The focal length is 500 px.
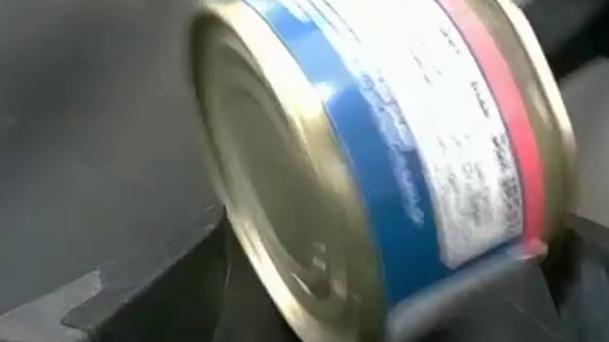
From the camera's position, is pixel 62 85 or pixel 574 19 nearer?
pixel 574 19

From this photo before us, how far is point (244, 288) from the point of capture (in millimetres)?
130

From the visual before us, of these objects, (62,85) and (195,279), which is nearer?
(195,279)

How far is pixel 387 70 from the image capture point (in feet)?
0.25

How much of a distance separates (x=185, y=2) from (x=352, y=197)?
6.66 inches

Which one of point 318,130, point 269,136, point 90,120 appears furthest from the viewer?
point 90,120

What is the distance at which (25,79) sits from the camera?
0.17m

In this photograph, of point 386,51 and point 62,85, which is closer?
point 386,51

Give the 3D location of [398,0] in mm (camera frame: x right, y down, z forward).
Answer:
(15, -28, 79)

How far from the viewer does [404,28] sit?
77mm

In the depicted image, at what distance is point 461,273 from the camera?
8.3cm

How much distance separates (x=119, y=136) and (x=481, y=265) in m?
0.12

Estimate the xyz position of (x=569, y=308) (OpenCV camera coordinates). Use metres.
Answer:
(0.050, 0.026, 0.092)

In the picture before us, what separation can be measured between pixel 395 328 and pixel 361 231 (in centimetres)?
2.0

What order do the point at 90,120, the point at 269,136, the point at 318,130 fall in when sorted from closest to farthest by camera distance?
the point at 318,130 < the point at 269,136 < the point at 90,120

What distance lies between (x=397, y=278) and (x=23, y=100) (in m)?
0.14

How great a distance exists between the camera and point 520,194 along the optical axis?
0.08 m

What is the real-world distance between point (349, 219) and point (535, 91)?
0.04 m

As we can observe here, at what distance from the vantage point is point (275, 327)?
4.91 inches

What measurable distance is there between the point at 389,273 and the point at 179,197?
3.32 inches

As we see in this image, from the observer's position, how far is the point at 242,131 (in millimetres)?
105

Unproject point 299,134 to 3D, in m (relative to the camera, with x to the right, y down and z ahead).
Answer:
(-0.001, -0.005, 0.074)

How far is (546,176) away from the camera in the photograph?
3.19 inches
